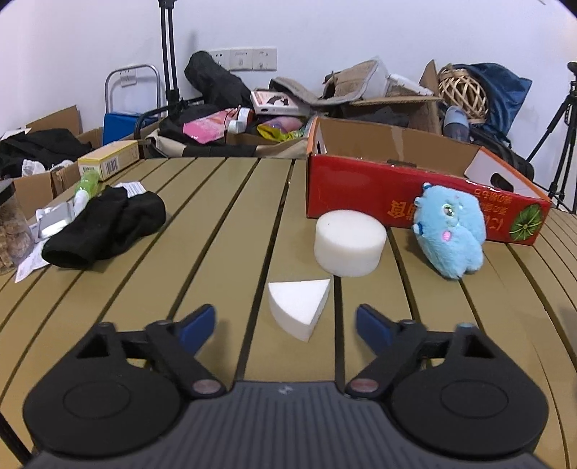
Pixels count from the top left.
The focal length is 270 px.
> Give me the depth of the spot at (287,101). (in metres)
~0.591 meters.
> Need the closer of the spot at (282,262) and the spot at (444,172) to the camera.
The spot at (282,262).
> Estimate how far from the lens the spot at (103,294) is. (in metres)
~0.188 meters.
